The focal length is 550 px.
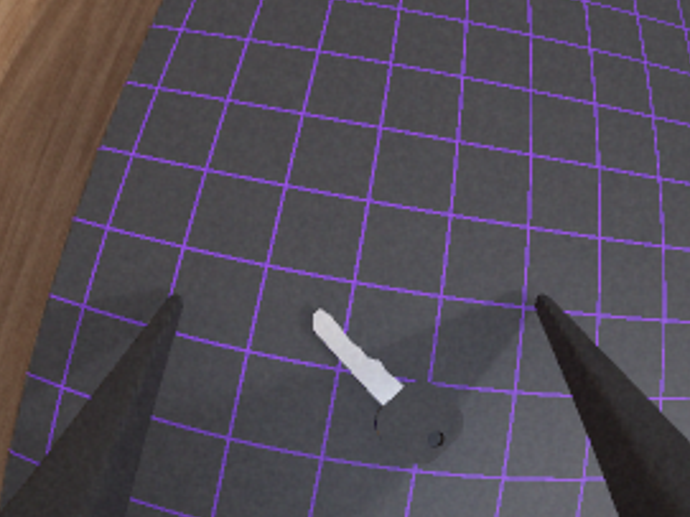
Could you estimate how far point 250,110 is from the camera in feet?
0.492

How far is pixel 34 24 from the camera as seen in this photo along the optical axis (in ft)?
1.024

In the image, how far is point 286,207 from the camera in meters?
0.144

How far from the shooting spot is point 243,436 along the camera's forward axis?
12.8 centimetres

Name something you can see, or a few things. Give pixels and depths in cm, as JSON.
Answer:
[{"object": "key", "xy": [398, 403], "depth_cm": 12.9}]

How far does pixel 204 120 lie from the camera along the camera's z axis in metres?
0.149
